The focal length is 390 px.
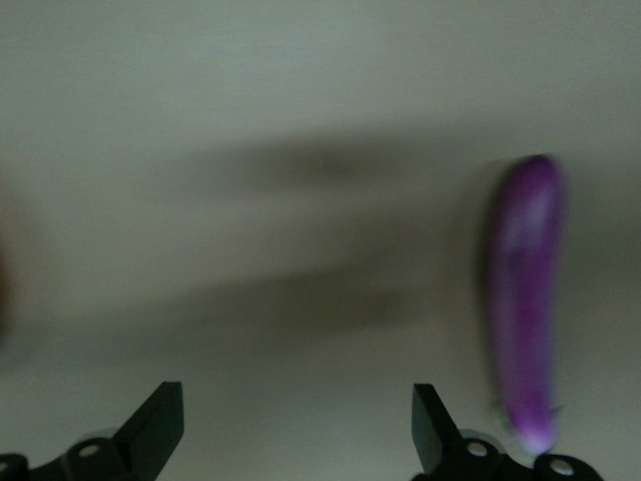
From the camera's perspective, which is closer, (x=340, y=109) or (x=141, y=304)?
(x=340, y=109)

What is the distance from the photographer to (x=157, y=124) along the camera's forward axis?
0.734 ft

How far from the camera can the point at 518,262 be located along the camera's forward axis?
0.233m

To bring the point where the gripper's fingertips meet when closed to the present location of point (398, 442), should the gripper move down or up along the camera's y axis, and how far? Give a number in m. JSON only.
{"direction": "down", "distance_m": 0.098}

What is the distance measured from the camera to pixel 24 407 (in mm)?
285

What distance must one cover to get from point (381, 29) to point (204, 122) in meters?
0.112

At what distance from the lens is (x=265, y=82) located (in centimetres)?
21.9

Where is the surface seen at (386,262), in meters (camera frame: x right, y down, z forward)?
(0.042, 0.011, 0.259)

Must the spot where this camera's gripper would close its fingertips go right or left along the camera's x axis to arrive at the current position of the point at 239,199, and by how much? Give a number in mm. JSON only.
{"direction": "left", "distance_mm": 42}

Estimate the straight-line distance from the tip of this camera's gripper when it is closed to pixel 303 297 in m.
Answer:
0.104

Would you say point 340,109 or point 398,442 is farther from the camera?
point 398,442

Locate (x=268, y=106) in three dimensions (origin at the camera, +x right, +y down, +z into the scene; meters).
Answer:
(-0.032, -0.080, 0.223)

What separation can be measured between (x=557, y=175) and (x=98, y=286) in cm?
29.6

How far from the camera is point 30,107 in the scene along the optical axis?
21.8 centimetres

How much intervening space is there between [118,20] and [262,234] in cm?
14.0

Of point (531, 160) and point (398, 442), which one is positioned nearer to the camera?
point (531, 160)

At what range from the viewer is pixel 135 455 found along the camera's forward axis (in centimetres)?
11.4

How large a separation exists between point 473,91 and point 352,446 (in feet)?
0.902

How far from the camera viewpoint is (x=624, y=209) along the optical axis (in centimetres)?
25.6

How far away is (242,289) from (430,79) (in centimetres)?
17.4

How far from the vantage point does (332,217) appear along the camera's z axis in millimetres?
247

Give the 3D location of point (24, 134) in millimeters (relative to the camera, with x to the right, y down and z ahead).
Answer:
(-173, -64, 222)

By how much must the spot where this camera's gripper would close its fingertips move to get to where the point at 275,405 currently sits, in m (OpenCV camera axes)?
(-0.026, 0.060, 0.131)

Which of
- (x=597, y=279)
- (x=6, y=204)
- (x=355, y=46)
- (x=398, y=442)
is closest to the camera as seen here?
(x=355, y=46)

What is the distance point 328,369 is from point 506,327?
4.97 inches

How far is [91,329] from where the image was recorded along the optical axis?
0.873ft

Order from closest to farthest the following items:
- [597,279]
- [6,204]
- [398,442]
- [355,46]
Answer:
[355,46] → [6,204] → [597,279] → [398,442]
